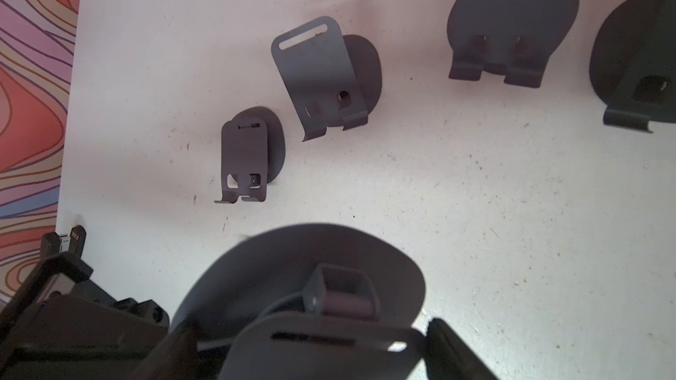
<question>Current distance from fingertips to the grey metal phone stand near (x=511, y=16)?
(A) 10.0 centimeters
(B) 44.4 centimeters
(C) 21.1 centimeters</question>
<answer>(C)</answer>
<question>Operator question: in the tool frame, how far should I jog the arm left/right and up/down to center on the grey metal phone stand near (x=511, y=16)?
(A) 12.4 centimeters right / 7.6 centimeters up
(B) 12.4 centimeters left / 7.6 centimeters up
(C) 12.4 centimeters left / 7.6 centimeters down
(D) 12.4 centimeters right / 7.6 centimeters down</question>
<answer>(A)</answer>
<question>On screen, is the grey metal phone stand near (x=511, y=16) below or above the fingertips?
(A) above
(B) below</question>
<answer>(A)</answer>
